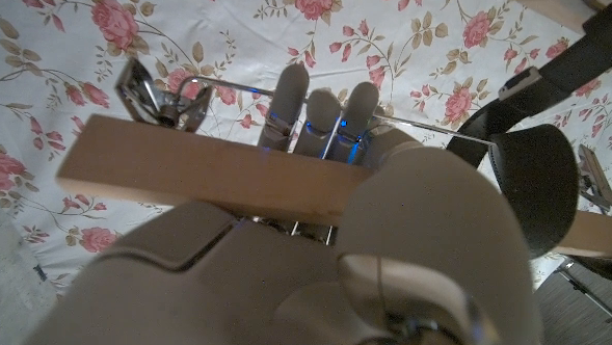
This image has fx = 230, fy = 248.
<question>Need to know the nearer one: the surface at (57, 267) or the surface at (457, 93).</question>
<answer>The surface at (457, 93)</answer>
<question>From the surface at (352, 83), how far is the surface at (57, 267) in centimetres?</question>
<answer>77.8 cm</answer>
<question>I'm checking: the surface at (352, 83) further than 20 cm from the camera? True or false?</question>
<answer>True</answer>
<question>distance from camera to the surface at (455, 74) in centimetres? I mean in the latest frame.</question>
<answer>42.8 cm</answer>
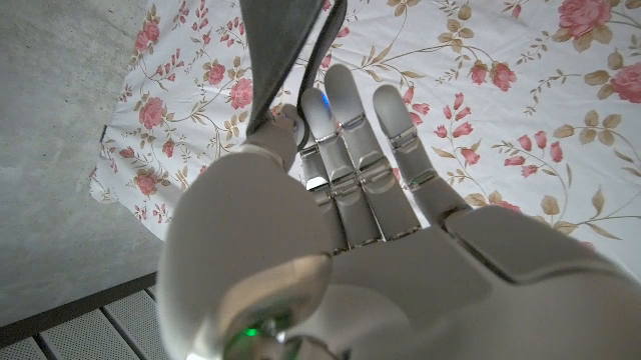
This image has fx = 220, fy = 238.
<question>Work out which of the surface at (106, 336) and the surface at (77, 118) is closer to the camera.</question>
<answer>The surface at (77, 118)</answer>
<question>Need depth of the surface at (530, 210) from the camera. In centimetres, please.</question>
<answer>30.4 cm</answer>
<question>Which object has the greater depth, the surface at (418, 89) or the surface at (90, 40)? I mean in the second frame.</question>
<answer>The surface at (90, 40)</answer>
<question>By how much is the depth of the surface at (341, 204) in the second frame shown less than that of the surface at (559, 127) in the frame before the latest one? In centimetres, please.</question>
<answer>38.8 cm</answer>
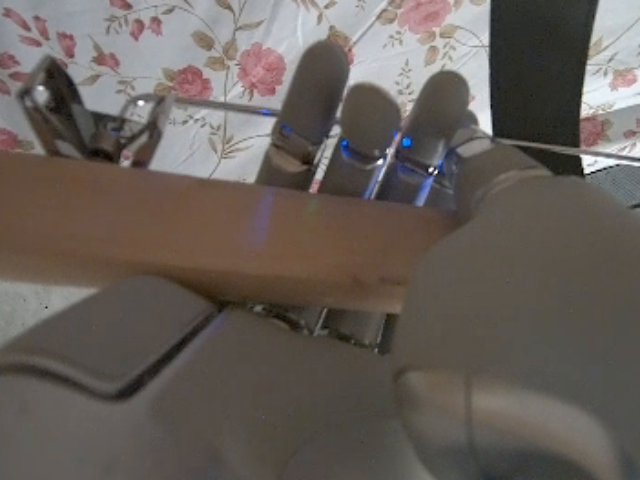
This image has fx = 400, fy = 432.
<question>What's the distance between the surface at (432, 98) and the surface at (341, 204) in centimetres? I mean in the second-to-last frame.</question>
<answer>31.9 cm</answer>
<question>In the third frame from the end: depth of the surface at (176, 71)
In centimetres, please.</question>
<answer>38.1 cm</answer>
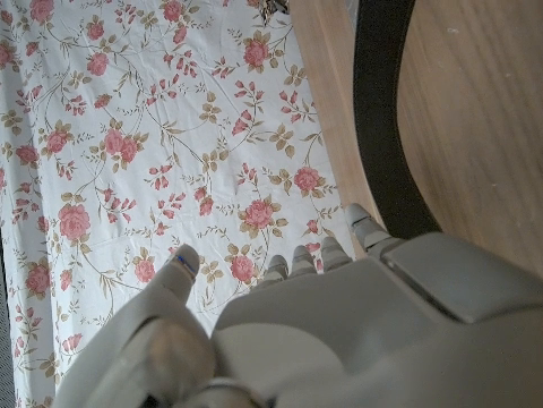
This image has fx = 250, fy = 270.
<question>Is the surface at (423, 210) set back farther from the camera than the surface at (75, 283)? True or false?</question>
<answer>False</answer>
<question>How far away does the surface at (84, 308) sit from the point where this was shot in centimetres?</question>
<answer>51.1 cm</answer>
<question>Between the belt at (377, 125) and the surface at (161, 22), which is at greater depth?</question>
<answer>The surface at (161, 22)</answer>
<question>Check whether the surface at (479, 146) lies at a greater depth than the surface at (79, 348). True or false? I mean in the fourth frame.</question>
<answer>False</answer>
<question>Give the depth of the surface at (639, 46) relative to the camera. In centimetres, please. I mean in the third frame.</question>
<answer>50.9 cm</answer>
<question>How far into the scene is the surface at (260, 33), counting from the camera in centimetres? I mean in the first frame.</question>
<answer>36.8 cm</answer>
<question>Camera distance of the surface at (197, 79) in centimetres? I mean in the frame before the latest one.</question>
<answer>50.1 cm</answer>
